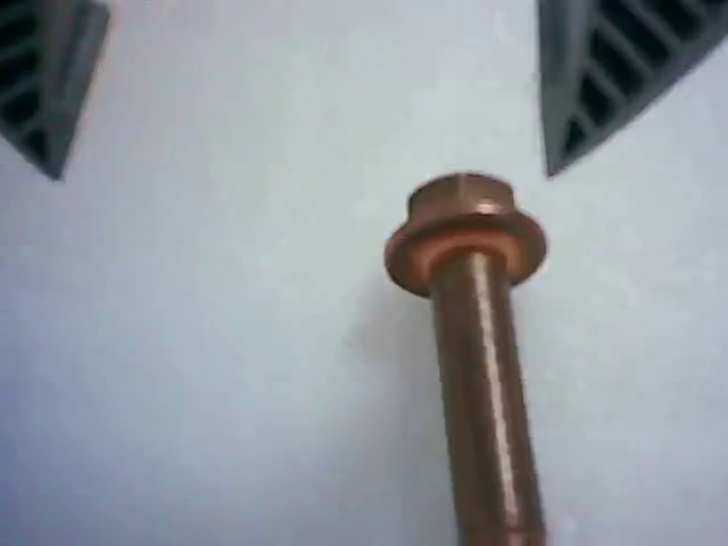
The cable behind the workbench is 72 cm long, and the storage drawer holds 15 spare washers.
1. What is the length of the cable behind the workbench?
72 cm
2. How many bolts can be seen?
There is one bolt.
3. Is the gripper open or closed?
The gripper is open.
4. Could you tell me how far apart the copper bolt located at 478,342 and pixel 242,175 really are? Answer in a sentence.
Taking depth into account, the copper bolt located at 478,342 and pixel 242,175 are 10 centimeters apart.
5. Estimate how far from the lens the copper bolt located at 478,342 is. Answer in a sentence.
In camera coordinates, the copper bolt located at 478,342 has a depth of 9 centimeters.
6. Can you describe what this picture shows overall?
A copper-coloured bolt with a flanged hex head lies on a plain, pale surface, with its lower end running out of the picture. Dark grey, ribbed gripper fingers reach in from the top corners. Nothing else is lying on the surface in view.
